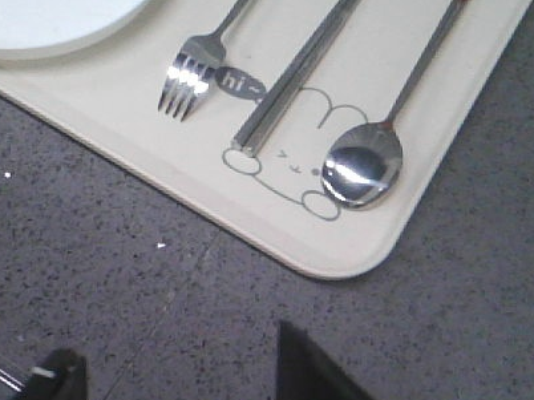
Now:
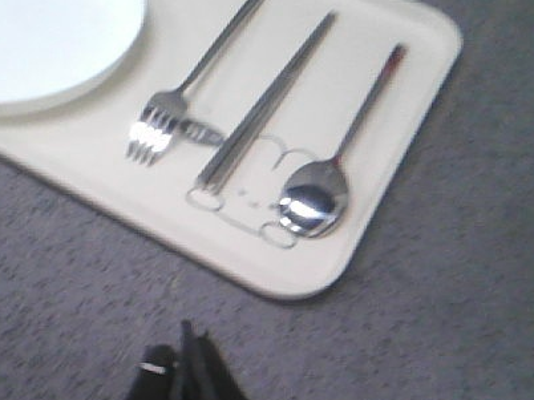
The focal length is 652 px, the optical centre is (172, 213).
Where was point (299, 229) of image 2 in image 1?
[344, 199]
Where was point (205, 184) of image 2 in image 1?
[242, 144]
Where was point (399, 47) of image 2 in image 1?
out of view
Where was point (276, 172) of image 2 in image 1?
[322, 131]
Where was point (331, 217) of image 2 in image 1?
[380, 185]
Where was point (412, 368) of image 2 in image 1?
[457, 357]
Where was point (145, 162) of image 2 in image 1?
[178, 117]
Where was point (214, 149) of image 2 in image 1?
[254, 103]
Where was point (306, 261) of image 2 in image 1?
[350, 235]
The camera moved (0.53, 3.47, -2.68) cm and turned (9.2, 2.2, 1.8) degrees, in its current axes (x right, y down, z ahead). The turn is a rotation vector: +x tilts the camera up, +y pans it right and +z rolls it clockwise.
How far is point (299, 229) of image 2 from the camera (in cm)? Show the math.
Match in image 1: (344, 199)
Lens distortion: small
Without the rotation = (344, 199) rotated by (-9.2, -2.2, -1.8) degrees = (320, 299)
Parallax in y = 299 - 229 = 70 px
Pixels from centre = 299 - 213 = 86 px
Depth = (focal length · move down - pixels from centre · move ahead) / parallax = (652 · 3.47 - 86 · (-2.68)) / 70 = (2262.44 - (-230.48)) / 70 = 2492.92 / 70 = 35.6 cm
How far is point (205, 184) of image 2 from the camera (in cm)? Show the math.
Match in image 1: (242, 144)
Lens distortion: small
Without the rotation = (242, 144) rotated by (-9.2, -2.2, -1.8) degrees = (216, 247)
Parallax in y = 247 - 184 = 63 px
Pixels from centre = 247 - 213 = 34 px
Depth = (focal length · move down - pixels from centre · move ahead) / parallax = (652 · 3.47 - 34 · (-2.68)) / 63 = (2262.44 - (-91.12)) / 63 = 2353.56 / 63 = 37.4 cm
